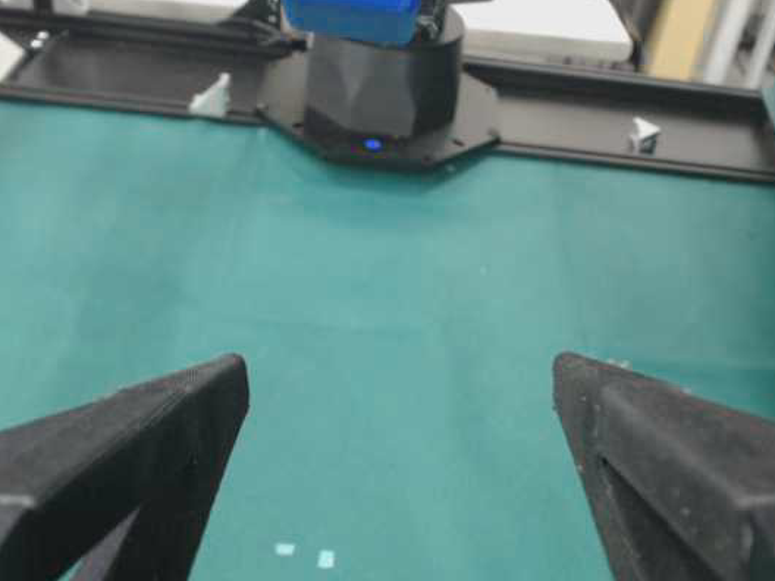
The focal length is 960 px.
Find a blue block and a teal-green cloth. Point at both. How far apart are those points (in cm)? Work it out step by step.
Blue block: at (367, 6), depth: about 29.4 cm
Teal-green cloth: at (399, 308), depth: about 60.8 cm
Difference in the image plane: about 8.4 cm
Depth difference = 60.8 - 29.4 = 31.4 cm
Total distance = sqrt(difference in the image plane^2 + depth difference^2) = sqrt(8.4^2 + 31.4^2) = 32.5 cm
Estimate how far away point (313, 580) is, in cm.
45.1
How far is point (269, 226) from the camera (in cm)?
64.8
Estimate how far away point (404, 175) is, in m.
0.707
